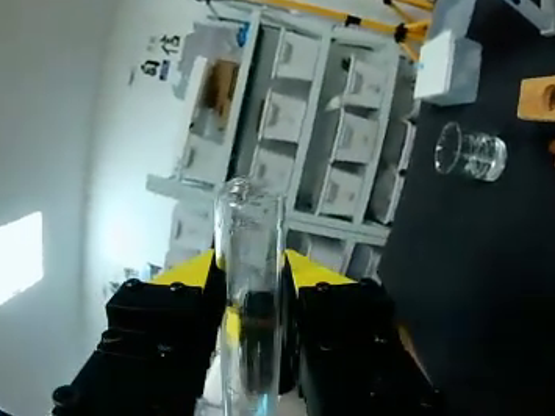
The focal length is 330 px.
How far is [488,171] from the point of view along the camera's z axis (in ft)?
1.167

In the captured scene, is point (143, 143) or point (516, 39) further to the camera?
point (143, 143)

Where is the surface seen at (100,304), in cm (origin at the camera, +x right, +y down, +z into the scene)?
(-169.2, 104.3, 285.9)

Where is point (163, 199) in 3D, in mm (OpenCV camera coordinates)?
(-892, -47, 2498)

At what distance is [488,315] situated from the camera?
12.85 inches

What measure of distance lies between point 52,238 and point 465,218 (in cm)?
279.2

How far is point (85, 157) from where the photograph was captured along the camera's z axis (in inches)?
95.84

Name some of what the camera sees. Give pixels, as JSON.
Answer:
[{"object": "beaker", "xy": [468, 154]}, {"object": "tube", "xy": [254, 363]}]

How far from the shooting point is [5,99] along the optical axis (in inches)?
54.03

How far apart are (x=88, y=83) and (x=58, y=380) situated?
10.293 feet

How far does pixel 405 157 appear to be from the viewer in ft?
6.044

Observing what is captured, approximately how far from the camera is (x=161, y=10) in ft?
6.899

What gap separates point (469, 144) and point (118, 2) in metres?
2.788

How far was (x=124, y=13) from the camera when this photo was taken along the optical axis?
2.117m

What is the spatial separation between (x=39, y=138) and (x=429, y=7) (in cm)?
269.9

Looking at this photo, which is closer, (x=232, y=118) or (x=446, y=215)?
(x=446, y=215)

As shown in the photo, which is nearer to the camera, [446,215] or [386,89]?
[446,215]

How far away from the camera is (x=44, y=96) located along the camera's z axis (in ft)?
5.612
